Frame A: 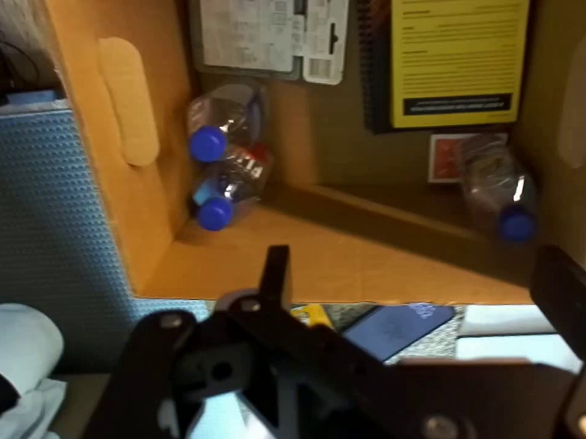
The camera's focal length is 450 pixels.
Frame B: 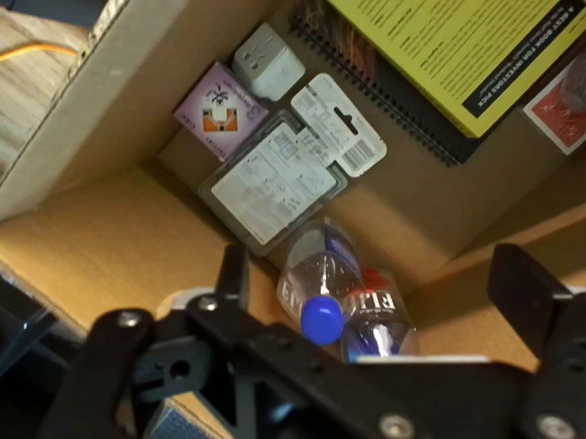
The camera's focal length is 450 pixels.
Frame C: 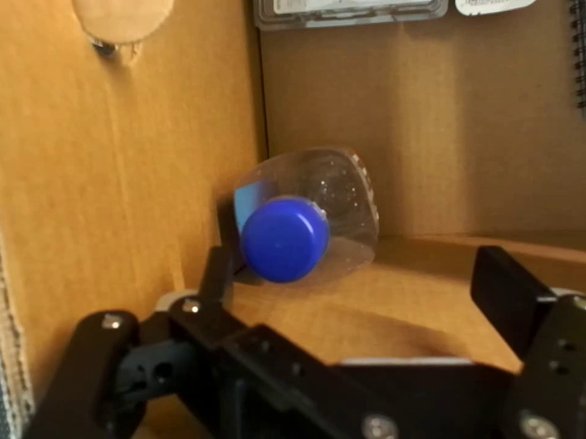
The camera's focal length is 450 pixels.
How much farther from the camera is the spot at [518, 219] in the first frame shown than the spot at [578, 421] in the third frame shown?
0.312 meters

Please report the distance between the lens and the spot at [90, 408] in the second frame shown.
0.081 meters

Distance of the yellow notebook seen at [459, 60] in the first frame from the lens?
0.473 meters

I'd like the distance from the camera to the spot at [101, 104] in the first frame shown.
0.360 meters

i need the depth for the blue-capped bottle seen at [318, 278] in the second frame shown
0.344 meters

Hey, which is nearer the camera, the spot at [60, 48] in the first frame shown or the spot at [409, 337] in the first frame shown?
the spot at [60, 48] in the first frame shown

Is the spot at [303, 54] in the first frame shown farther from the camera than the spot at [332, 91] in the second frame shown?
yes

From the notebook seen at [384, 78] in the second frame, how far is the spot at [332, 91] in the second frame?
0.051 meters

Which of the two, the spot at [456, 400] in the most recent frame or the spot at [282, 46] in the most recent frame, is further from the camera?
the spot at [282, 46] in the most recent frame

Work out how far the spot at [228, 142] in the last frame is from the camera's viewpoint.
0.251 meters

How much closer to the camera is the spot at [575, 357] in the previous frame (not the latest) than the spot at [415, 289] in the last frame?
0.124 meters

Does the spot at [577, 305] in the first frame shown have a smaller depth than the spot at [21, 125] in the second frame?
yes

